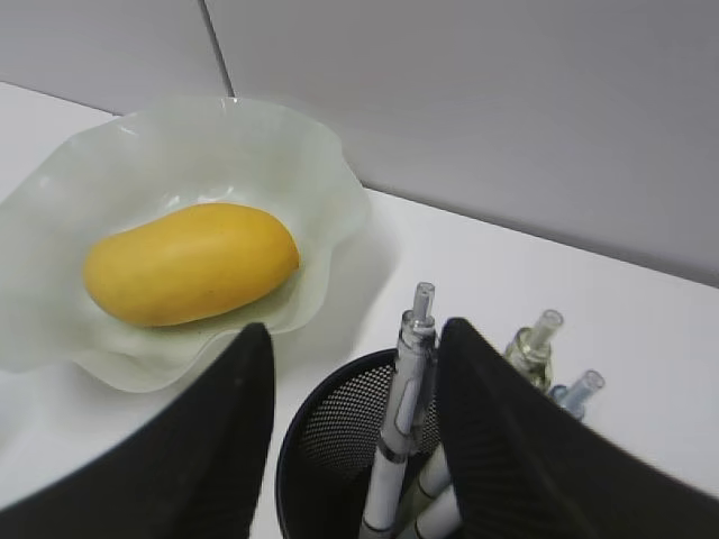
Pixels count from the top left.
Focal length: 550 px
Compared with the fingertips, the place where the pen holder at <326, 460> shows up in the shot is lower.
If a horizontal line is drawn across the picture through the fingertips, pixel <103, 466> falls below it.
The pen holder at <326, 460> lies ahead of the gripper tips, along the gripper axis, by 0.051 metres.
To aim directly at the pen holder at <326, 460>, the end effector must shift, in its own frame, down.
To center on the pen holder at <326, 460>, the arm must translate left.
